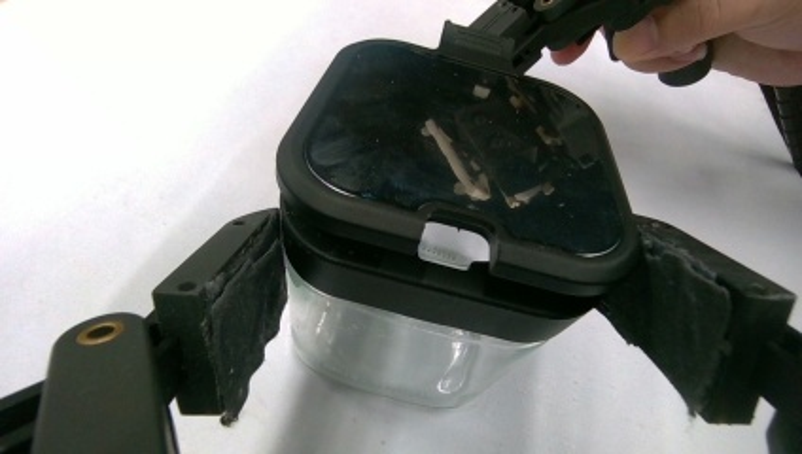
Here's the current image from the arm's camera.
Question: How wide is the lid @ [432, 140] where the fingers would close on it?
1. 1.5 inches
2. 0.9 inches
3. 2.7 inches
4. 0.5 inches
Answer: 3. 2.7 inches

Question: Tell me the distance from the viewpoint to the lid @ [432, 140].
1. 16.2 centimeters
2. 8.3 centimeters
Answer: 2. 8.3 centimeters

